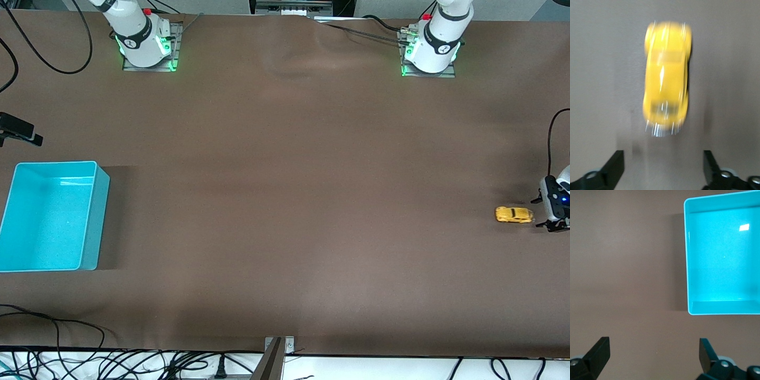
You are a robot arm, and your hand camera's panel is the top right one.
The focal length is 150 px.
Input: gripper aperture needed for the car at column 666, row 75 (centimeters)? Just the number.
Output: 4.2
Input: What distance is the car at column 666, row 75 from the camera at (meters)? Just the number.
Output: 0.141
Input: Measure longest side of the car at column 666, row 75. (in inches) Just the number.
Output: 5.1
